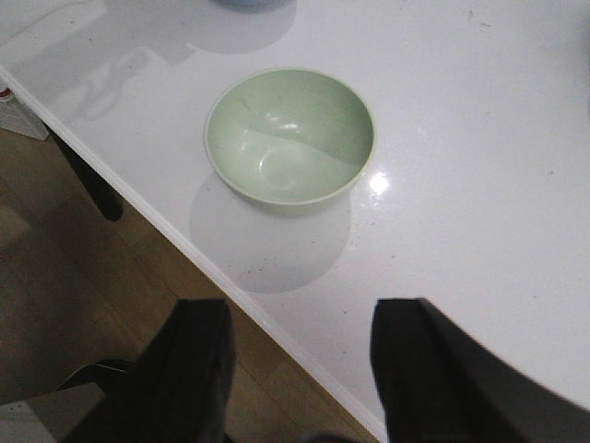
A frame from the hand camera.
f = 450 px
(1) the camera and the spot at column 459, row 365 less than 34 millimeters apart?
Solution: No.
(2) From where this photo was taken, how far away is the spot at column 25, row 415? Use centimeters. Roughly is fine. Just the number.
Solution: 66
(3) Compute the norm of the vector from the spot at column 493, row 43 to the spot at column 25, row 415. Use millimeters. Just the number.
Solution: 778
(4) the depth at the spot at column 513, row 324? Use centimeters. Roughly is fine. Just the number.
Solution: 34
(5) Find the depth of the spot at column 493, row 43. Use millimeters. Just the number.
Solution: 487
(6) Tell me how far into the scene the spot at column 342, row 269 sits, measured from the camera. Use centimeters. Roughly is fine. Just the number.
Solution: 36
